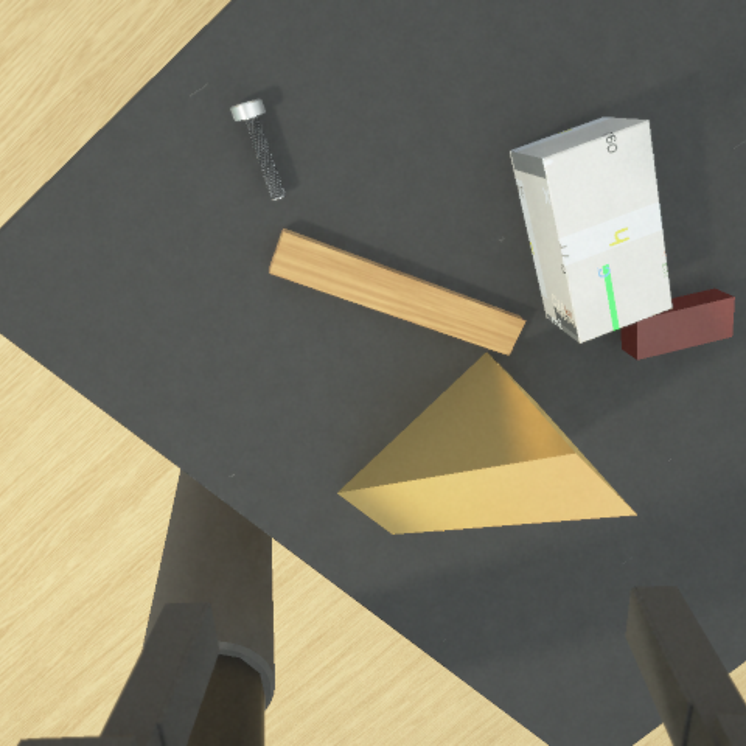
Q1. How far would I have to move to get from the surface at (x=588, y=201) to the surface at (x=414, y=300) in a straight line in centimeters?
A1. 10.4

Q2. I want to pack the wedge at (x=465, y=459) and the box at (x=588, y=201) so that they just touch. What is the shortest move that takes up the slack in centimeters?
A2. 4.0

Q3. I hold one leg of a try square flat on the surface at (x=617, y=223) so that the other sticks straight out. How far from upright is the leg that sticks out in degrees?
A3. 0

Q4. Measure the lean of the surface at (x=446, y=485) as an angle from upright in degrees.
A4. 47

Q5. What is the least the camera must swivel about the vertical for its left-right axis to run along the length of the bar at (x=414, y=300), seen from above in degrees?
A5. 22

